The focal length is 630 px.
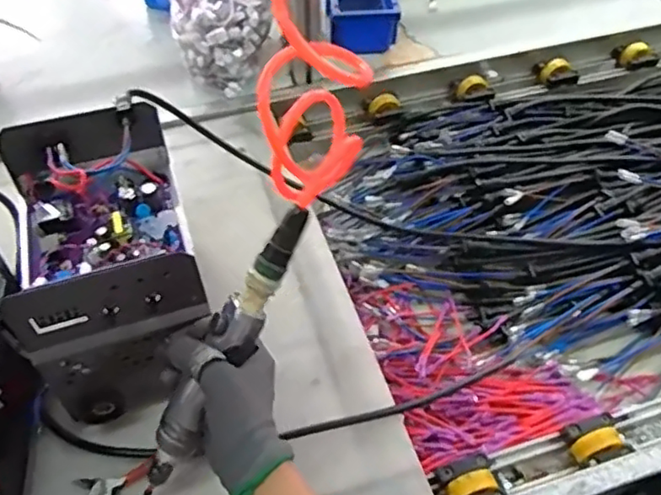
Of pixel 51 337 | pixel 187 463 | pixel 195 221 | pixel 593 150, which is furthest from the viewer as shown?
pixel 593 150

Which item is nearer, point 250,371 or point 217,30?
point 250,371

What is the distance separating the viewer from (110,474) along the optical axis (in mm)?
577

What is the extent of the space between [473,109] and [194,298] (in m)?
0.597

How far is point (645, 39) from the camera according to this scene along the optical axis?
1074 millimetres

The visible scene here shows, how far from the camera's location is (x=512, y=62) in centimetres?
102.5

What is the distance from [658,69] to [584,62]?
11.2 cm

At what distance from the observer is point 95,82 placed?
97.7 centimetres

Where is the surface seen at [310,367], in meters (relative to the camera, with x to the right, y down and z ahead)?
(-0.021, 0.124, 0.653)

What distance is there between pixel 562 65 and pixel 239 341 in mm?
746

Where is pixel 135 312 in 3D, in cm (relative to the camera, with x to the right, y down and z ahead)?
(-16.3, 5.4, 52.3)

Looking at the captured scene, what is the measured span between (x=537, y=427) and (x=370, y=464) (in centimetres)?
19.1

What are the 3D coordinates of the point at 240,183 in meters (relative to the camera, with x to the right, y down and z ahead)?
(-0.117, -0.083, 0.820)

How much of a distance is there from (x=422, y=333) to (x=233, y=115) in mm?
412

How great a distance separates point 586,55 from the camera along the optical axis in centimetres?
104.5

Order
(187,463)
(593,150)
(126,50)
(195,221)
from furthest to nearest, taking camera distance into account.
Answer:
(126,50) > (593,150) > (195,221) > (187,463)

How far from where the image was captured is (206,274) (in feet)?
2.696

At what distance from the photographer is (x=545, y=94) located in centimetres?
99.0

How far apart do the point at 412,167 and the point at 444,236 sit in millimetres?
114

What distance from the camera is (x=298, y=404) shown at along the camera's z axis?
62.6 centimetres

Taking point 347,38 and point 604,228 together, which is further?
point 347,38

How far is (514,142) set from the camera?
35.66 inches

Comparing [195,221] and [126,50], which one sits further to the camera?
[126,50]
